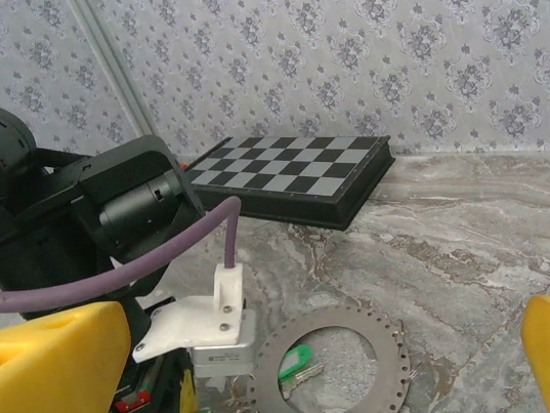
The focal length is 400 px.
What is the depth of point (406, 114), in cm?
64.0
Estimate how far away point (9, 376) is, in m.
0.06
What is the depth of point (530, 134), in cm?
56.9
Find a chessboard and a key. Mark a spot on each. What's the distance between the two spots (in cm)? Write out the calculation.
Chessboard: pixel (304, 181), depth ≈ 56.2 cm
Key: pixel (300, 377), depth ≈ 34.3 cm
Gap in the image plane ≈ 16.1 cm
Depth gap = 56.2 - 34.3 = 21.9 cm
Total distance = √(gap in the image plane² + depth gap²) = √(16.1² + 21.9²) = 27.2 cm
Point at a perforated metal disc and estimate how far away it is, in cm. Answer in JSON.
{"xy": [386, 397], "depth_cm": 31.0}
